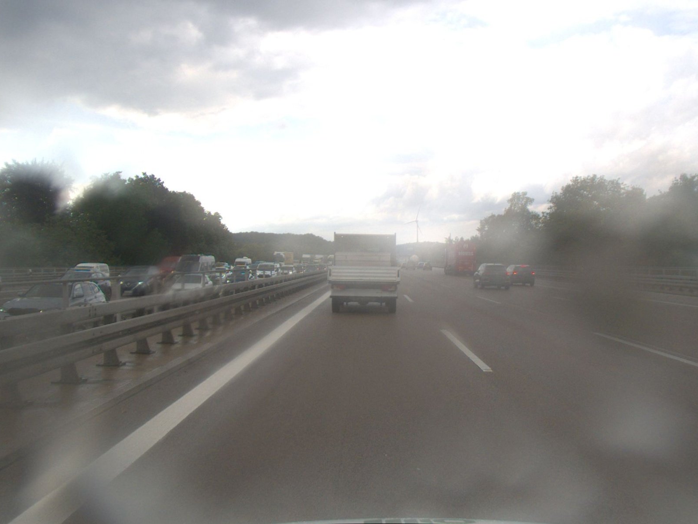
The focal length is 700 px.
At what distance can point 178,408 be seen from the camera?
7.40m

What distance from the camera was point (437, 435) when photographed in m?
6.32

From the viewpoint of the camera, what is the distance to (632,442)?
6072 mm

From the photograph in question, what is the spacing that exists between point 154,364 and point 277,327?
6489mm

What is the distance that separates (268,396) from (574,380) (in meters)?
4.07

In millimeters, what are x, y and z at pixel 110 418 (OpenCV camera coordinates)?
(-2305, 1440, 6938)

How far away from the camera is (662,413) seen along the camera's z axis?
7217 millimetres

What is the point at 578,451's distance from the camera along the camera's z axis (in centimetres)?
571

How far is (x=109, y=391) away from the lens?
782 centimetres

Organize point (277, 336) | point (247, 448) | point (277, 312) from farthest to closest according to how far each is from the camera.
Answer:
point (277, 312)
point (277, 336)
point (247, 448)

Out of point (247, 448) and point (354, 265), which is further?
point (354, 265)

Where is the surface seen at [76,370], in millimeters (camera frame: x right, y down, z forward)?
(-3144, 1189, 8308)

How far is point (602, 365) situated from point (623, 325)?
792 cm

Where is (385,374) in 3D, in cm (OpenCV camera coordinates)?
(51, 148, 970)

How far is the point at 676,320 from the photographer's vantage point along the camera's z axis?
19.4 metres

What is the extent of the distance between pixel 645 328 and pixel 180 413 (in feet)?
44.1

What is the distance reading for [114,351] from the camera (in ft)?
31.6

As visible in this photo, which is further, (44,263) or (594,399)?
(44,263)

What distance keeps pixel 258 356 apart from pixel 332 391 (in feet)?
10.9

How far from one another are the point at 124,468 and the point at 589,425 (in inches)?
166

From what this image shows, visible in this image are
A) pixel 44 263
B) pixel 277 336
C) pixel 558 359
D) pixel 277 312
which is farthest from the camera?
pixel 44 263

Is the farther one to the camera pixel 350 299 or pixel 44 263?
pixel 44 263

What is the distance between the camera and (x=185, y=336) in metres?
13.4
